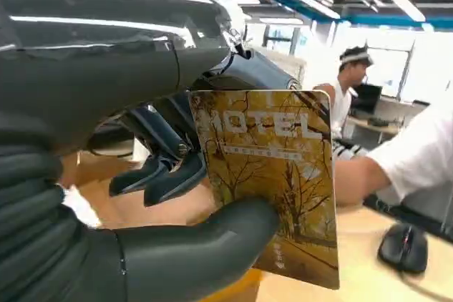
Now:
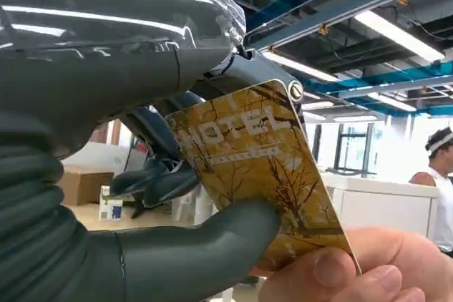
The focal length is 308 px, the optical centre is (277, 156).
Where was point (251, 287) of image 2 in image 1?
hidden
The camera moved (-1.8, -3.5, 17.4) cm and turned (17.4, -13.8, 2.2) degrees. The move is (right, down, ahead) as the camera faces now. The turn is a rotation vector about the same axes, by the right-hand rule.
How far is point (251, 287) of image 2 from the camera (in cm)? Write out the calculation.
Same point in image 1: hidden, so can't triangulate
Depth by eye ≈ 61.1 cm
